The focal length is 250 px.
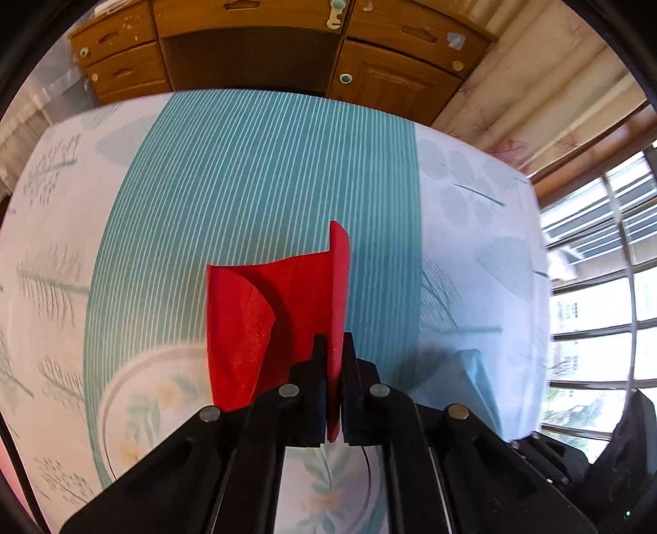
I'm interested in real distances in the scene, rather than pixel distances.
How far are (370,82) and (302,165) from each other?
1.908 ft

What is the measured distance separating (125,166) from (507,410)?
35.1 cm

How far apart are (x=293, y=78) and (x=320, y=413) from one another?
2.484 feet

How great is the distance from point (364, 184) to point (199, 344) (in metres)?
0.139

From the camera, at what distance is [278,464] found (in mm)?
50

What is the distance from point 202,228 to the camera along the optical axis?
0.131 metres

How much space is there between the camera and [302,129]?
15.7 cm

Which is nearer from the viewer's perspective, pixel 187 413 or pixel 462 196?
pixel 187 413

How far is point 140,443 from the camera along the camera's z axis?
0.097 m

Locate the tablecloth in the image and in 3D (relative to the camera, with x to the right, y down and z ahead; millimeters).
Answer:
(246, 173), at (-50, -65, 143)

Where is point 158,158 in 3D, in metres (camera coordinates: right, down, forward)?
(-0.117, -0.082, 0.133)

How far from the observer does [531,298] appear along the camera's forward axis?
0.172 meters

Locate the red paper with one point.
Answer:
[288,312]

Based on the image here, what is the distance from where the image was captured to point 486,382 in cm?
14.8

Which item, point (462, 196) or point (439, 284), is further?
point (462, 196)

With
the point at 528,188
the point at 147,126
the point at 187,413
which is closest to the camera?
the point at 187,413

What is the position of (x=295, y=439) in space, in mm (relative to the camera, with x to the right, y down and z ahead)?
(-10, 49, 65)

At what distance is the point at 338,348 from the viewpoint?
0.315ft

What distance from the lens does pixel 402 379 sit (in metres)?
0.137
